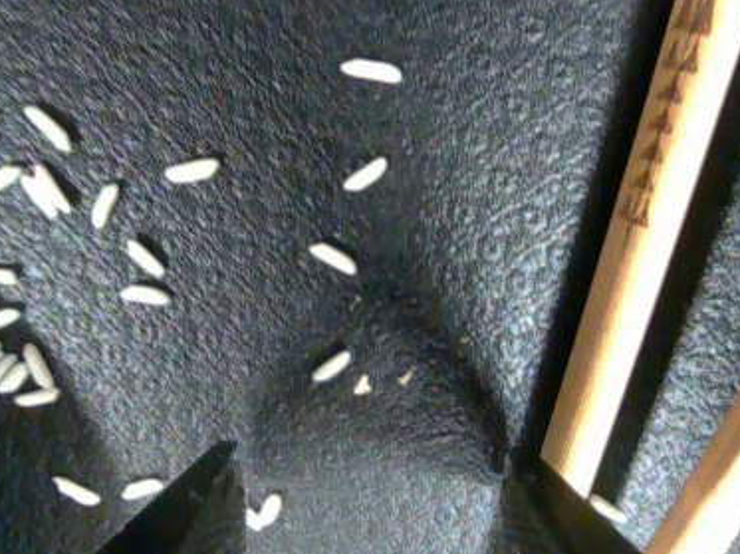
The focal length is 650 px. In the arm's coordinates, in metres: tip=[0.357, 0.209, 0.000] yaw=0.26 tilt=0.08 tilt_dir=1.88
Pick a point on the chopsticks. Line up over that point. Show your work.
Chopsticks: pixel (687, 183)
Where the gripper would land: (362, 448)
Offset right in the image: about 0.038 m
Offset up in the image: about 0.045 m
Image right, in the arm's axes = (cos(yaw), sin(yaw)) = (cos(0.26), sin(0.26)) = (0.966, 0.257)
Image up, in the arm's axes = (-sin(yaw), cos(yaw)) = (-0.257, 0.966)
Move = offset right * image right + offset up * image up = 0.038 * (0.966, 0.257) + 0.045 * (-0.257, 0.966) = (0.025, 0.053) m
New position = tip + move = (0.357, 0.209) + (0.025, 0.053) = (0.382, 0.262) m
Distance to move = sqrt(0.025^2 + 0.053^2) = 0.059 m
Lined up before the move (within 0.02 m)? 0.059 >= 0.02, so no
